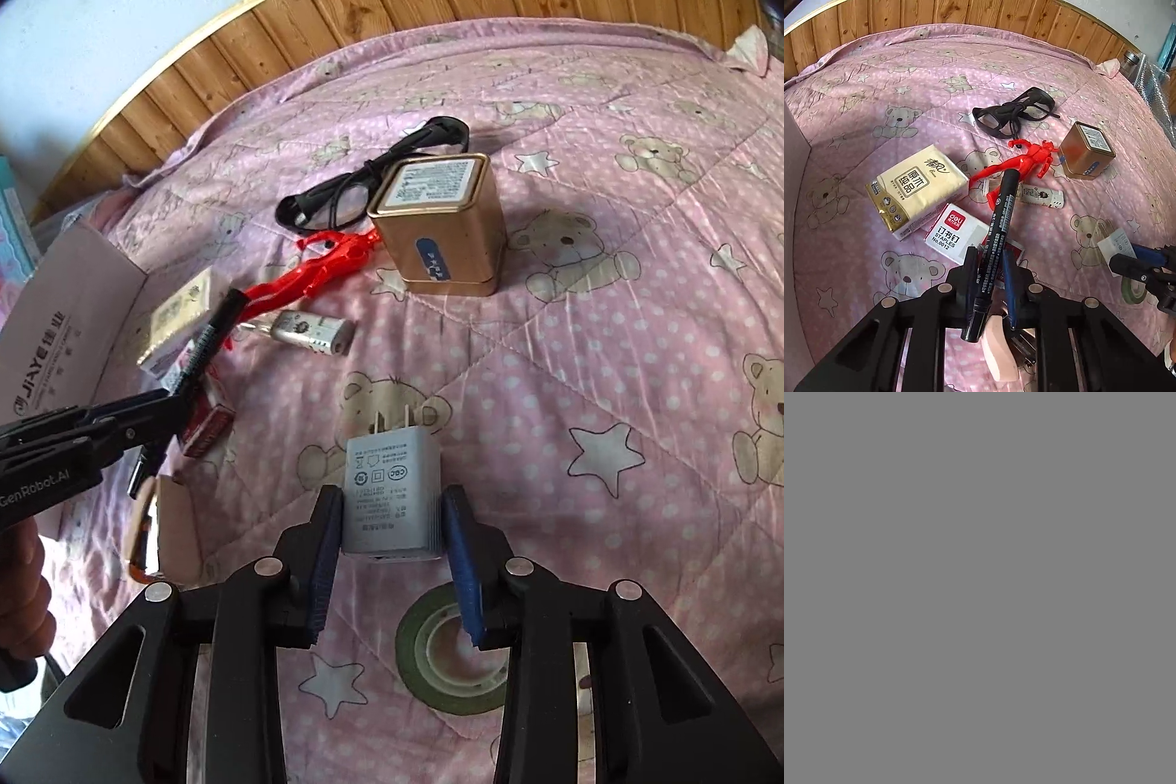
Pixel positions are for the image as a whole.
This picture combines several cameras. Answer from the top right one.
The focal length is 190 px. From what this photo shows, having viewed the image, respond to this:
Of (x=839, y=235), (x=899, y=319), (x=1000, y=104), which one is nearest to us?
(x=899, y=319)

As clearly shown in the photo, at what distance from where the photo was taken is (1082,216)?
177mm

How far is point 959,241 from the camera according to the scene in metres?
0.135

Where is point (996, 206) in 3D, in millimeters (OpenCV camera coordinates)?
(12, 8, 137)

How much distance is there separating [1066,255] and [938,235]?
0.382 feet

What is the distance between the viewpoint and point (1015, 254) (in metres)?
0.145

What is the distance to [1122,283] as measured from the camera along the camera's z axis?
0.143 metres

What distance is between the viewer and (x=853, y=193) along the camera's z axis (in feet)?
0.509

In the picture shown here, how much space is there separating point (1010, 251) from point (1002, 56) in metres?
0.459

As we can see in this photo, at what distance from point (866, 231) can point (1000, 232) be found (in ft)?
0.381

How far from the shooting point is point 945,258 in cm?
14.2

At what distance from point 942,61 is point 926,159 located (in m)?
0.294

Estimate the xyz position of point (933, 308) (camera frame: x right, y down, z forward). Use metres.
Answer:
(-0.020, 0.046, 0.065)

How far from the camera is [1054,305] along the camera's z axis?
6.4 cm

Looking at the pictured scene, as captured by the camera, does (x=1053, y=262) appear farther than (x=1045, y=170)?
No

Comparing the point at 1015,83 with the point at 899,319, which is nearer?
the point at 899,319

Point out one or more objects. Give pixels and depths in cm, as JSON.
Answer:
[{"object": "black marker", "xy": [994, 241], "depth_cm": 12.3}]

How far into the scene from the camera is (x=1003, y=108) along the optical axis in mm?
209
